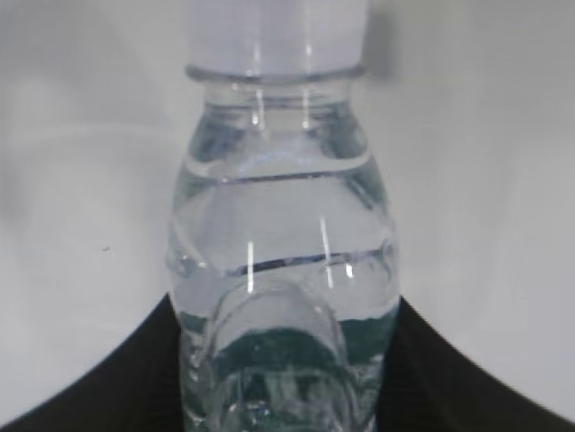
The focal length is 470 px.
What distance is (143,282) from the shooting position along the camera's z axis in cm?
21.4

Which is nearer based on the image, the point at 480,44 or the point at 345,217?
the point at 480,44

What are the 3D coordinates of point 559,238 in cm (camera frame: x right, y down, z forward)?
(11.7, 0.9, 20.5)

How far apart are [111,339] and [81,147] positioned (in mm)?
91

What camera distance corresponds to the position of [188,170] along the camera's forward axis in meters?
0.200

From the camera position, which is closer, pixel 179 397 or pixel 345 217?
pixel 179 397

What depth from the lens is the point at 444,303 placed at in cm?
21.6

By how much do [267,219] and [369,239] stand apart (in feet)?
0.151

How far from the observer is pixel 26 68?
0.185m

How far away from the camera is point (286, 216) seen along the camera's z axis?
207mm

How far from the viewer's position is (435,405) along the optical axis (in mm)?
69

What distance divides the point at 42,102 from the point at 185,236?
7.9cm

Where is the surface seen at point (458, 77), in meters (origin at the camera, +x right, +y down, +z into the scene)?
(0.068, -0.055, 0.185)

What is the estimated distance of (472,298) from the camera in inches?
8.45

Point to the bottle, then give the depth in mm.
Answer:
(282, 204), 206 mm

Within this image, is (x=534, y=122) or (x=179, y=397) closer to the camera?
(x=179, y=397)

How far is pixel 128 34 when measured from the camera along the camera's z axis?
7.08 inches

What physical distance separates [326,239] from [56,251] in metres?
0.120
